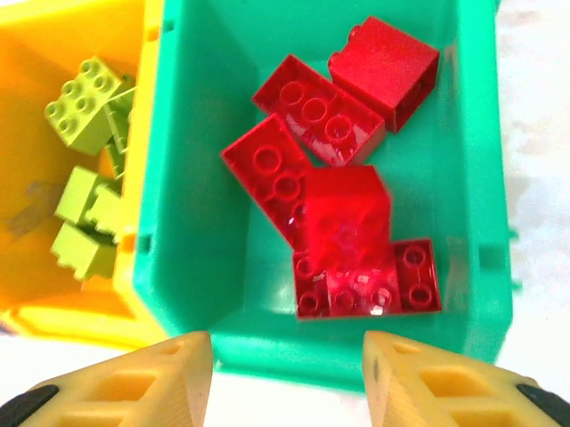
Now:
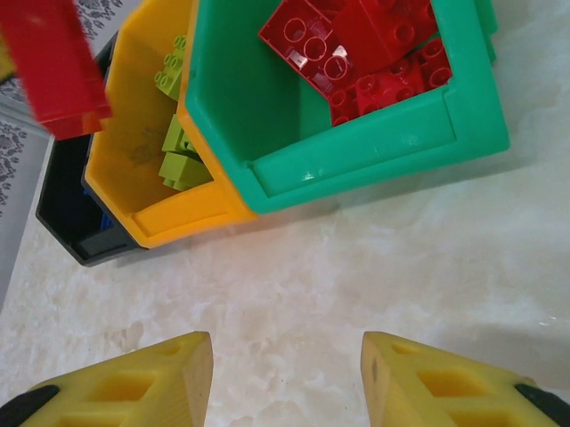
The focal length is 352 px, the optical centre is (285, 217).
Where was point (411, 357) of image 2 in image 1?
on the gripper
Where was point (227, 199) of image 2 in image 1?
hidden
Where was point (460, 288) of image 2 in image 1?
out of view
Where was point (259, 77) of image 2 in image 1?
[215, 206]
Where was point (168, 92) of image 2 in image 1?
[70, 142]
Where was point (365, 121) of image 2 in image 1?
[347, 353]
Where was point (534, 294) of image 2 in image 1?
out of view
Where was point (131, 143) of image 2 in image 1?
[10, 208]
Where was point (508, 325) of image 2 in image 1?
out of view
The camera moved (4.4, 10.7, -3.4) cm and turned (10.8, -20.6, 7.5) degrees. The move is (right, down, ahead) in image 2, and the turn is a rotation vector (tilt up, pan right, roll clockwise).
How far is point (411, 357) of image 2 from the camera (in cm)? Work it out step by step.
In image 1: it moves with the camera, so can't triangulate
Estimated depth ≈ 7.4 cm
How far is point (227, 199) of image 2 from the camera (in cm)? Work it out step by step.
In image 1: hidden, so can't triangulate
Estimated depth ≈ 19.2 cm
